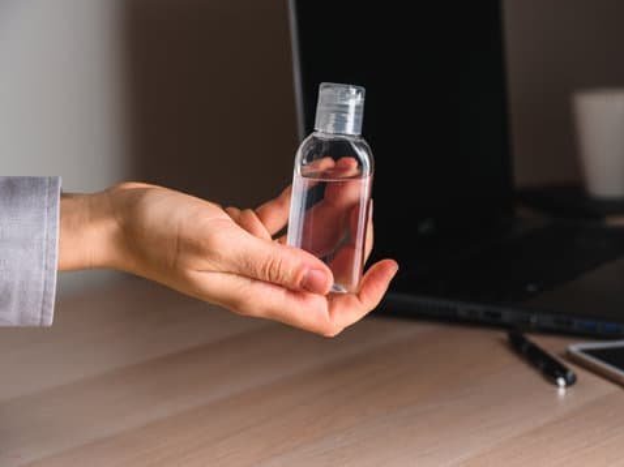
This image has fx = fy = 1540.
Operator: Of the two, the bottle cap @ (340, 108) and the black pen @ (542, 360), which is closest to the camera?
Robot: the bottle cap
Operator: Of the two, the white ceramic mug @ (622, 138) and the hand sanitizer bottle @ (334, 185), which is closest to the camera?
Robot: the hand sanitizer bottle
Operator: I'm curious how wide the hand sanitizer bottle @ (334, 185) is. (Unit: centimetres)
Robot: 4.4 centimetres
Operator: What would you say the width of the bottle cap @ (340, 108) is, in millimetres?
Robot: 26 millimetres
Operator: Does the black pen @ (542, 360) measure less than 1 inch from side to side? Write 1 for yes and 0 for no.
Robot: 1
